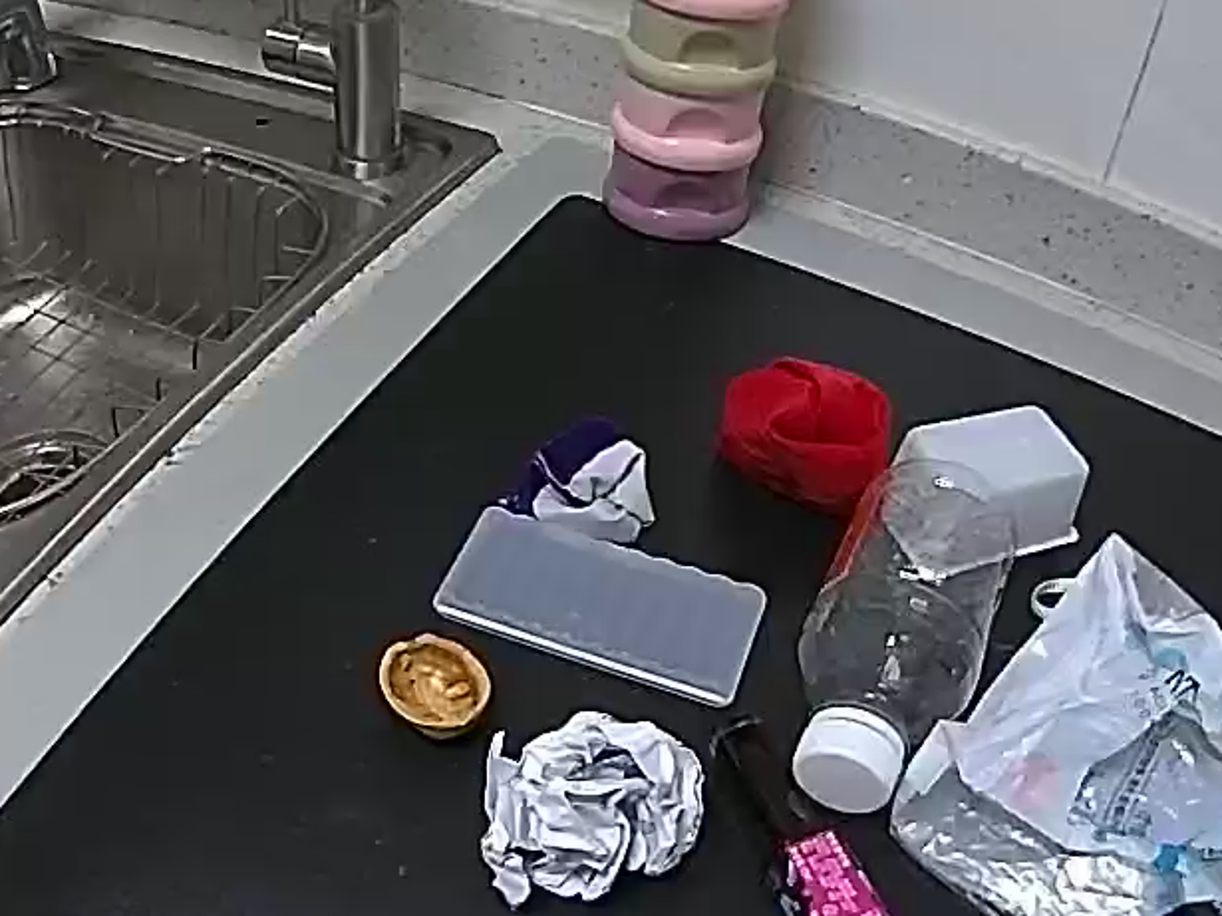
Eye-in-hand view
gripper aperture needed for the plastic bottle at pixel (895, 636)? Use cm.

6.0 cm

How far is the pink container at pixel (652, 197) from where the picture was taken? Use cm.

57.9 cm

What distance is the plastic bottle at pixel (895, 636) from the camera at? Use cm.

38.2 cm

